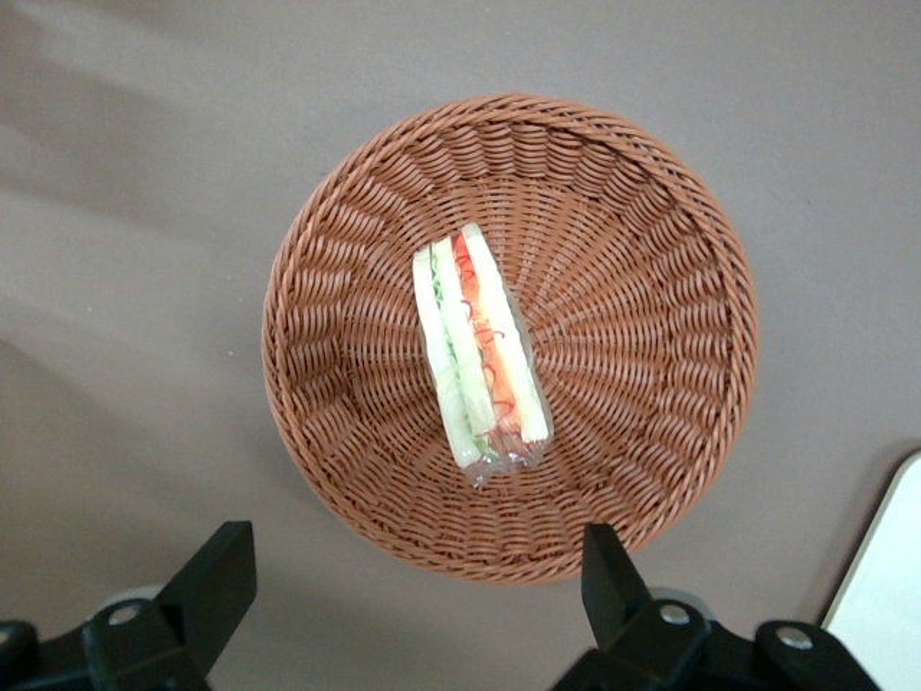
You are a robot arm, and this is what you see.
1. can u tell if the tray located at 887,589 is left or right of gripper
right
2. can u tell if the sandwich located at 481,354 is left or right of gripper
right
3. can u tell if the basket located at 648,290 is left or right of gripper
right
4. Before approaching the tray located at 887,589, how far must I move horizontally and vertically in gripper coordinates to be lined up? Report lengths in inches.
right by 12.5 inches / down by 6.1 inches
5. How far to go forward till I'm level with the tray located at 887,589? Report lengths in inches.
8.3 inches
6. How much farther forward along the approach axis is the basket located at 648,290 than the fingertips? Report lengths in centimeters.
20.8 centimeters
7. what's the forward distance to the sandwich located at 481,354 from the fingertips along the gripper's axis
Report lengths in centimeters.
12.3 centimeters
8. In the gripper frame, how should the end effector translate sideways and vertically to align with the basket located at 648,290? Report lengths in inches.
right by 5.2 inches / up by 2.3 inches
